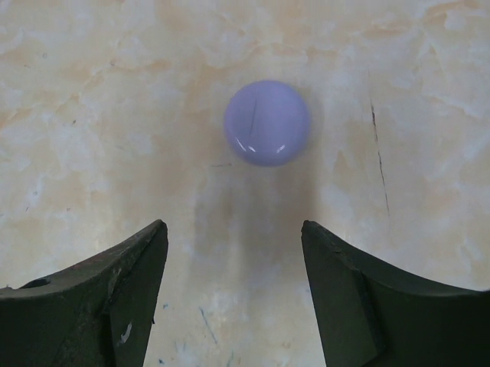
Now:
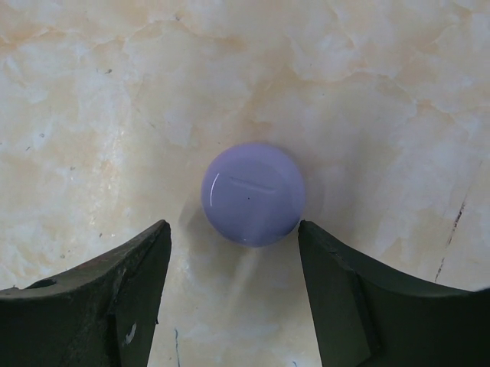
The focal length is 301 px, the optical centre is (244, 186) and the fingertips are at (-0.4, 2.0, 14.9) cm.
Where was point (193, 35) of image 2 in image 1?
[128, 71]
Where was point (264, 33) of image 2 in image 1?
[178, 49]
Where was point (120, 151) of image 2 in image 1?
[102, 178]
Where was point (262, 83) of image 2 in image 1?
[191, 83]
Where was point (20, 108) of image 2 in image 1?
[12, 179]
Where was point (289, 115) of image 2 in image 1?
[219, 97]
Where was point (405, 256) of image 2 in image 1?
[350, 163]
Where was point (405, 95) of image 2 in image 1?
[295, 50]
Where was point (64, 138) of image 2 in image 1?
[54, 187]
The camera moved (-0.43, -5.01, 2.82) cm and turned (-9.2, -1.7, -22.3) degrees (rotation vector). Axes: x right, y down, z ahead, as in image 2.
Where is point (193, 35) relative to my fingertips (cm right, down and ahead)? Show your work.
Same point in image 1: (128, 71)
Lens distortion: small
Corrected for the turn = (128, 71) rotated by (9.2, 1.7, 22.3) degrees = (194, -24)
Parallax in y = -24 - 35 = -59 px
Pixels from centre = -24 - 186 = -210 px
Depth = (focal length * move down - pixels from centre * move ahead) / parallax = (301 * (-5.01) - (-210) * 2.82) / (-59) = (-1508.01 - (-592.2)) / (-59) = -915.81 / (-59) = 15.5 cm
Right of the camera = (x - centre x) * depth / focal length = (193 - 244) * 15.5 / 301 = -2.6 cm
Down from the camera = (y - centre y) * depth / focal length = (35 - 186) * 15.5 / 301 = -7.8 cm
From the fingertips = (right, down, depth) - fingertips = (-2.6, -7.8, 15.5) - (-0.4, 2.0, 14.9) = (-2.2, -9.8, 0.6) cm
If I closed now, would that point be between the fingertips? no
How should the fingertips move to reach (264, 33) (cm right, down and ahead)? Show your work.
Same point in image 1: (178, 49)
Lens distortion: small
Corrected for the turn = (178, 49) rotated by (9.2, 1.7, 22.3) degrees = (253, -28)
Parallax in y = -28 - 33 = -61 px
Pixels from centre = -28 - 186 = -214 px
Depth = (focal length * move down - pixels from centre * move ahead) / parallax = (301 * (-5.01) - (-214) * 2.82) / (-61) = (-1508.01 - (-603.48)) / (-61) = -904.53 / (-61) = 14.8 cm
Right of the camera = (x - centre x) * depth / focal length = (264 - 244) * 14.8 / 301 = 1.0 cm
Down from the camera = (y - centre y) * depth / focal length = (33 - 186) * 14.8 / 301 = -7.5 cm
From the fingertips = (right, down, depth) - fingertips = (1.0, -7.5, 14.8) - (-0.4, 2.0, 14.9) = (1.4, -9.5, -0.1) cm
If I closed now, would that point be between the fingertips? no
